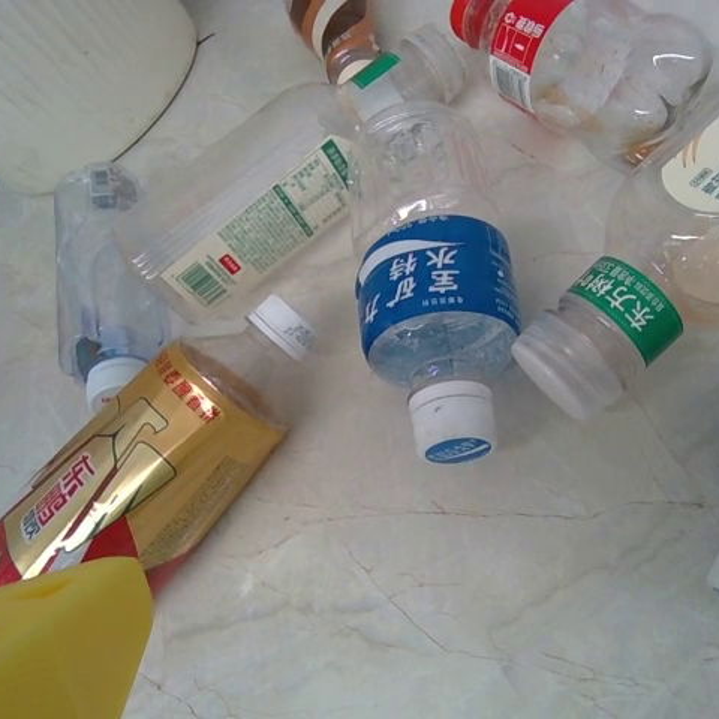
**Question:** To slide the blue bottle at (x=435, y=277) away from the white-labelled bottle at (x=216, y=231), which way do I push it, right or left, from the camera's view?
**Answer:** right

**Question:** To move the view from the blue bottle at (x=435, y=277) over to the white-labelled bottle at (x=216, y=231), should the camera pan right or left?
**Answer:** left

